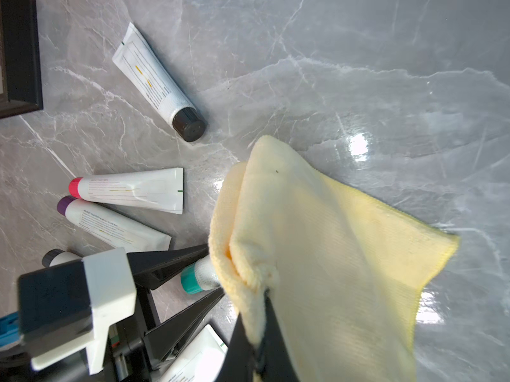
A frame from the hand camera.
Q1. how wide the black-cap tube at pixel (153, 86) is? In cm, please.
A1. 3.7 centimetres.

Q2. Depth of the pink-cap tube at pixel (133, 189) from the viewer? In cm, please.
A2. 25.4 centimetres.

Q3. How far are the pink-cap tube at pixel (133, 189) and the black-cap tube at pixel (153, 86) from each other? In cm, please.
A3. 11.2 centimetres.

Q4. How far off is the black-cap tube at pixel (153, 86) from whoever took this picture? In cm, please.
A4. 22.6 centimetres.

